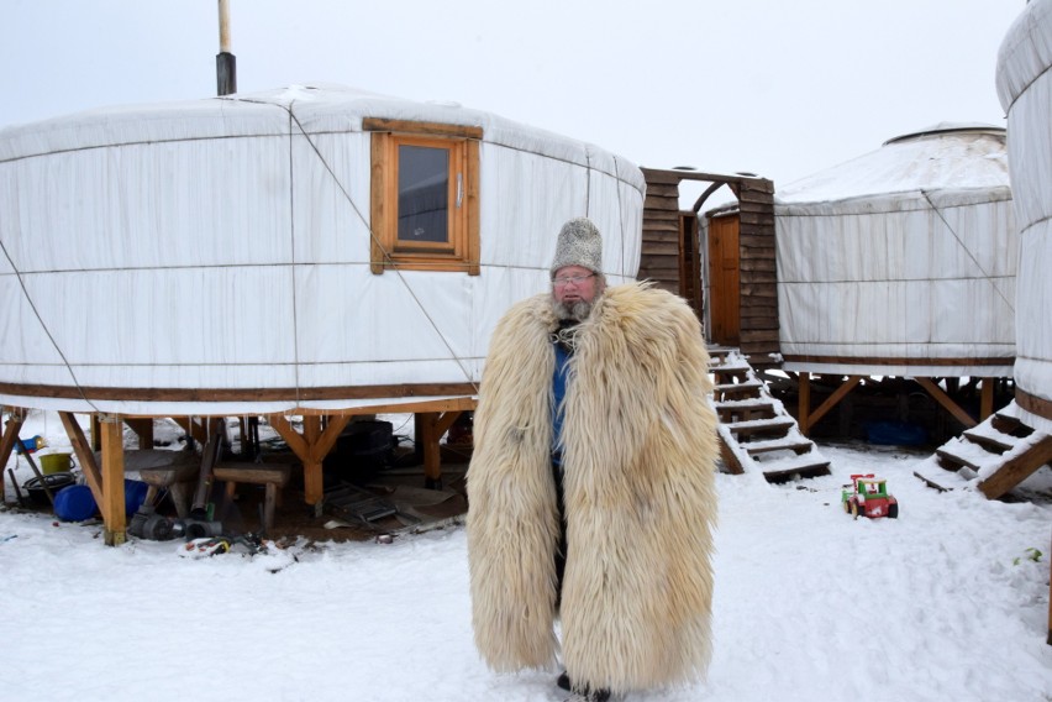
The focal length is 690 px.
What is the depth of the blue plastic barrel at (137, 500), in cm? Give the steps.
Endpoints: (129, 478), (130, 517)
True span ≈ 32.6 cm
Span in pixels = √((130 − 129)² + (517 − 478)²) = 39 px
Depth = focal length × true span / span in pixels = 690 × 32.6 / 39 = 576.8 cm
